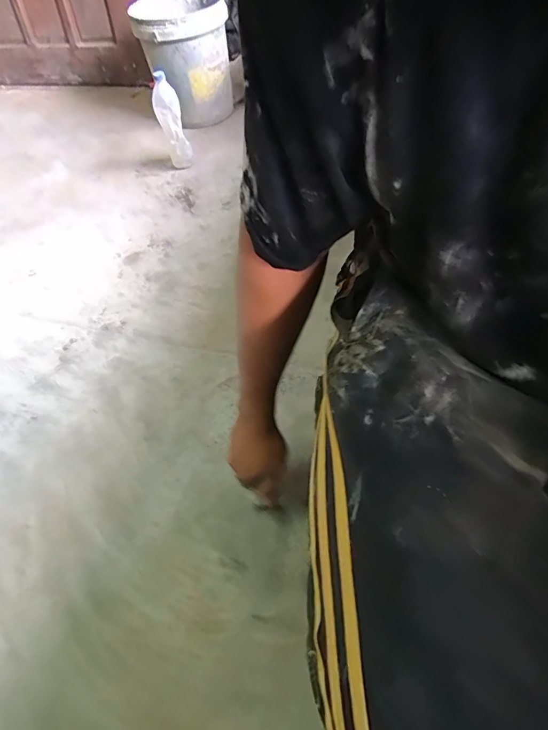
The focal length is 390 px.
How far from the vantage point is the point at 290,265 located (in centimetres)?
34.7

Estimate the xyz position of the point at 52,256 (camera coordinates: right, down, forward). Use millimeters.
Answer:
(-596, -292, 1057)

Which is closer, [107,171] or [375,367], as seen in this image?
[375,367]

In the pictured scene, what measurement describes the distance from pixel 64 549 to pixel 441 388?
0.65 metres

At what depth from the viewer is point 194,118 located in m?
1.30

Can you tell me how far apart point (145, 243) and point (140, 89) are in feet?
2.90

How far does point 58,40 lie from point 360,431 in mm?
2006

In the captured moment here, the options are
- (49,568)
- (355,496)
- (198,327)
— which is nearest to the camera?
(355,496)

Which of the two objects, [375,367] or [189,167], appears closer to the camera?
[375,367]

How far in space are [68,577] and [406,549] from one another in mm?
606

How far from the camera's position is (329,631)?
214mm

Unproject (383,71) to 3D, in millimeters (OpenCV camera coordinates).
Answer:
(47, -125, 168)

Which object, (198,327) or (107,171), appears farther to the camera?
(107,171)

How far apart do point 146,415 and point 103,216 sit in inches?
26.67

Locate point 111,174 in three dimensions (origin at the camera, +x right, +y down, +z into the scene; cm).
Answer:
(-52.0, -61.1, 125.7)

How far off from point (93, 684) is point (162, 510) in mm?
233

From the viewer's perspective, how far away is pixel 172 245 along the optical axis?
1.05 metres

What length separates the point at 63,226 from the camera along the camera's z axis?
1.13 m

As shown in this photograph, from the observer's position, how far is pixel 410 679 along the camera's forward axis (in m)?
0.17

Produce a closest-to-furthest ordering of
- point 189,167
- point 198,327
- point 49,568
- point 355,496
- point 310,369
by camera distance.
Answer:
point 355,496 < point 49,568 < point 310,369 < point 198,327 < point 189,167

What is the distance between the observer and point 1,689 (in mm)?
523

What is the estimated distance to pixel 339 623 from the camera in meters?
0.21

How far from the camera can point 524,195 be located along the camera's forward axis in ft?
0.58
